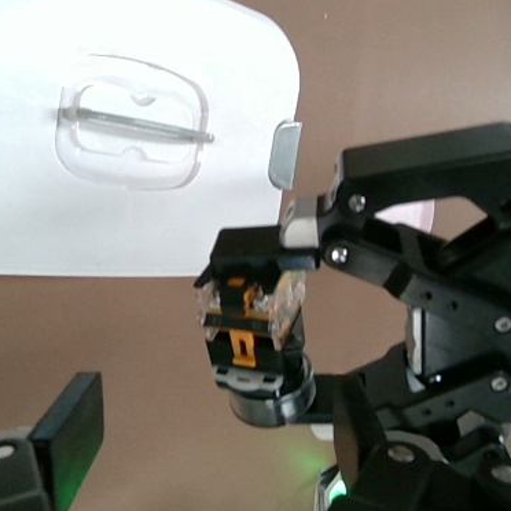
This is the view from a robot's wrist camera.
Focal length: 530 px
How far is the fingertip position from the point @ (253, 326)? Approx. 0.045 m
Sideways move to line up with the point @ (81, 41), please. Left: 0.109 m
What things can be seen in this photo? A white lid-like panel with a clear recessed handle and a metal clip, a black robot arm, a dark gripper finger and a brown surface are in view.
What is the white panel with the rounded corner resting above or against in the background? The white panel is over a plain brown surface.
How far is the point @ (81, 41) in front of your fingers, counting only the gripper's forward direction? Approx. 0.224 m
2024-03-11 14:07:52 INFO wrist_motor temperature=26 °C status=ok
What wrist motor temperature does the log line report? 26 °C
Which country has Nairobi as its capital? Kenya
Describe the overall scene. A black mechanical arm with silver screws reaches in from the right over a plain brown surface. A white panel with rounded corners, a clear recess and a metal bar fills the upper left. Dark gripper parts show along the bottom edge, with a green glow near some of them.
